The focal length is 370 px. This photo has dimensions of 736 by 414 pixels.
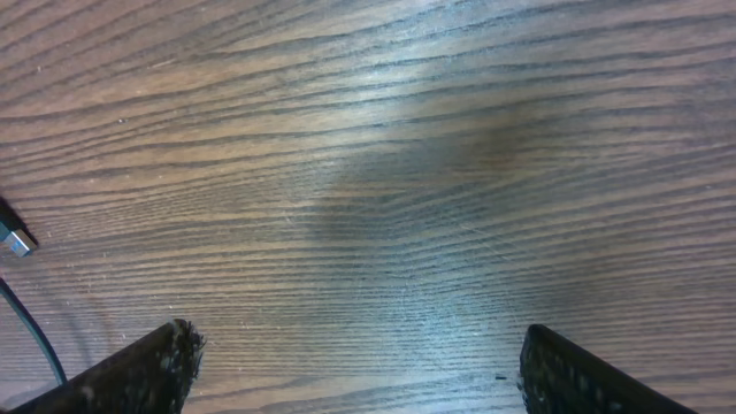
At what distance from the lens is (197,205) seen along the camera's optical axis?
0.591 ft

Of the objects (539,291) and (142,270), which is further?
(142,270)

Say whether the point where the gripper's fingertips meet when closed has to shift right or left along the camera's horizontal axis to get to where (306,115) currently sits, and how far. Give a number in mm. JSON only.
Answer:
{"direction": "left", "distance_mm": 24}

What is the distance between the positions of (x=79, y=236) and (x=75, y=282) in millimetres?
31

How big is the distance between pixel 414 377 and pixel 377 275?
57 mm

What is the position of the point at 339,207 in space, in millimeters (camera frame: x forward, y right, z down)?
(165, -11, 1)

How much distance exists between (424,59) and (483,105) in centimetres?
2.8

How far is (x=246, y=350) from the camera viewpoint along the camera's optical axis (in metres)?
0.20

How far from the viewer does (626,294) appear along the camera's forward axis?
0.15 metres

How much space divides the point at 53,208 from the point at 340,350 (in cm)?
17.3

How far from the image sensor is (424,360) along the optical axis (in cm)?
17.8

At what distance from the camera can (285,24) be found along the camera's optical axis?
0.15 metres

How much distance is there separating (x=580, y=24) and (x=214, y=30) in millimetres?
140

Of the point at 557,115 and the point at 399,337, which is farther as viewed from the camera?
the point at 399,337

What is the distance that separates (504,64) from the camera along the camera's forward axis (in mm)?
136

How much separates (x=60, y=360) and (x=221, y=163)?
184mm

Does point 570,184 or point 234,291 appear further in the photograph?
point 234,291

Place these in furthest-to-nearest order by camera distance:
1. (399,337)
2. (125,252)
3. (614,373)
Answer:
(125,252)
(399,337)
(614,373)

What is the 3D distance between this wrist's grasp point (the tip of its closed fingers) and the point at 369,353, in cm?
9.7

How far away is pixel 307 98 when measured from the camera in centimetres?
15.4

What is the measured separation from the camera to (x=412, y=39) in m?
0.14

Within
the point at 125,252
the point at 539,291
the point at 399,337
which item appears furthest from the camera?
the point at 125,252

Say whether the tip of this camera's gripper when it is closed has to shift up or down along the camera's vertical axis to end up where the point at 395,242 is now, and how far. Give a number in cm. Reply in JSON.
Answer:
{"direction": "up", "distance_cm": 1.9}

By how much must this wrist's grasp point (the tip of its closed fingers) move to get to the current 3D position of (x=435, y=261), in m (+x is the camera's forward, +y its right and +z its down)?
(0.068, 0.031, -0.010)

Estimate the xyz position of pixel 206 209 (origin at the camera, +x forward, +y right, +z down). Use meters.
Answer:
(0.180, -0.077, 0.002)

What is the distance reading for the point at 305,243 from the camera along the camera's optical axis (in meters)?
0.17

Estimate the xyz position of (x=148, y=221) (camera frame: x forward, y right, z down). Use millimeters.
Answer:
(189, -110, 8)
